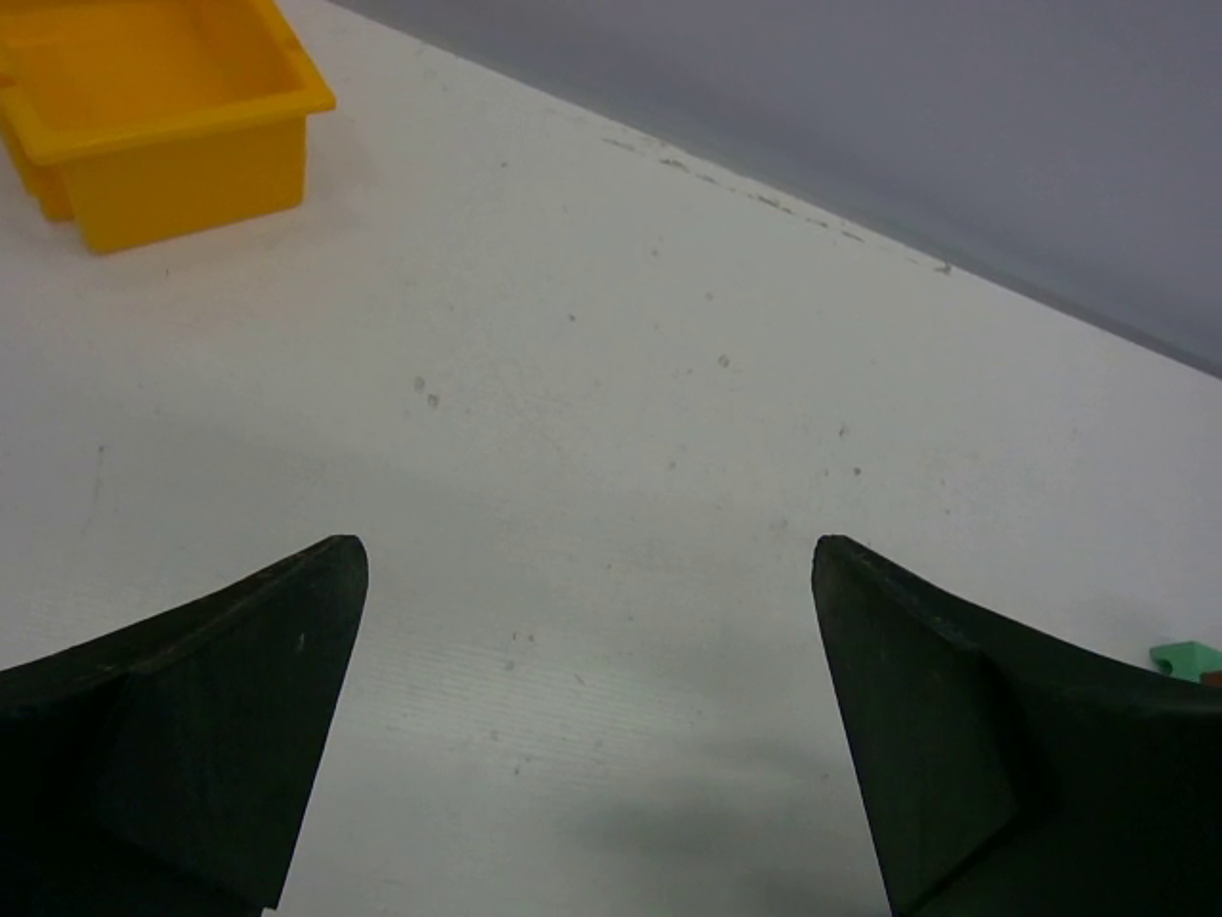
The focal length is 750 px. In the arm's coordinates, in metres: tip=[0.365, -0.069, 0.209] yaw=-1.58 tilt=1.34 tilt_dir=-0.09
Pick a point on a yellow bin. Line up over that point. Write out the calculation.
Yellow bin: pixel (149, 67)
Going straight down, the gripper lands at: (431, 730)
Error right in the image ≈ -0.189 m
Error up in the image ≈ 0.320 m
Image right, in the arm's axes = (cos(yaw), sin(yaw)) = (cos(-1.58), sin(-1.58)) = (-0.009, -1.000)
Image up, in the arm's axes = (-sin(yaw), cos(yaw)) = (1.000, -0.009)
Move = error right · image right + error up · image up = -0.189 · (-0.009, -1.000) + 0.320 · (1.000, -0.009) = (0.322, 0.186) m
Goal = tip + move = (0.365, -0.069) + (0.322, 0.186) = (0.687, 0.117) m
Distance to move = √(0.322² + 0.186²) = 0.372 m
Lined up already (within 0.02 m)? 0.372 ≥ 0.02, so no
